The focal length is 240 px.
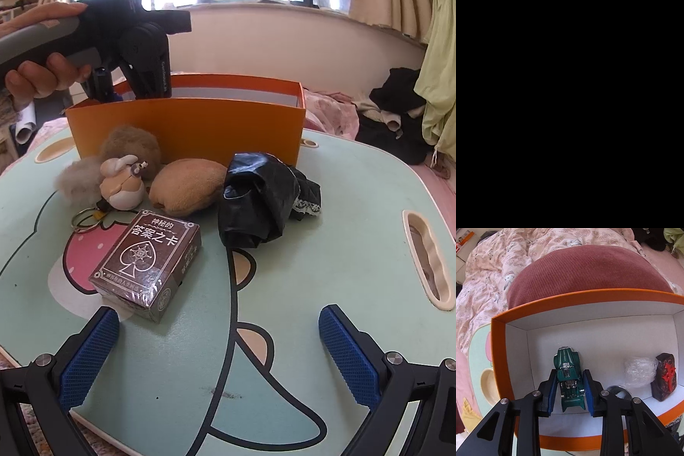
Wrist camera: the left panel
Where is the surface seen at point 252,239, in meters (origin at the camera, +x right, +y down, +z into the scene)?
(0.014, 0.006, 0.128)

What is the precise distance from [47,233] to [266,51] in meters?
1.458

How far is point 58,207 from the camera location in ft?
0.569

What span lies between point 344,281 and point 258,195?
0.246ft

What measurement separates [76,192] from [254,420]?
0.192 metres

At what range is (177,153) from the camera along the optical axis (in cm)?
20.4

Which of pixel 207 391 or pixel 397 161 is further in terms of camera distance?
pixel 397 161

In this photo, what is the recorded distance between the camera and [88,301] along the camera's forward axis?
0.115m

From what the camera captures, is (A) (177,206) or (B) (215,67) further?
(B) (215,67)

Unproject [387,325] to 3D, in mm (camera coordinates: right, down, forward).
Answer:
(94, 56, 107)

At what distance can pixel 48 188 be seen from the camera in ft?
0.646

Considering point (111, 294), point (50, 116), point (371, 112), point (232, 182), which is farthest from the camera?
point (50, 116)

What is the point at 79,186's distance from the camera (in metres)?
0.155

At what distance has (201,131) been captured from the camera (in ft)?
0.609

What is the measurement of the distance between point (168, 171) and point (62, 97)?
6.116 feet

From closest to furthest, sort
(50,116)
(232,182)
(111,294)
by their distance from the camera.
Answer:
(111,294) < (232,182) < (50,116)

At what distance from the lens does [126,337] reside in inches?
4.04

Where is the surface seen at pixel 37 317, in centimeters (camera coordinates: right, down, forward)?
(-11.7, 5.3, 10.2)

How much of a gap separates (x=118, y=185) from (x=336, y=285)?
6.24 inches

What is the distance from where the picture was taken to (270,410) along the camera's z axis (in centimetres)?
8.0

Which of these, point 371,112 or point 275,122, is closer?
point 275,122

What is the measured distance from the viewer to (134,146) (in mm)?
162

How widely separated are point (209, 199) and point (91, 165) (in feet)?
0.324
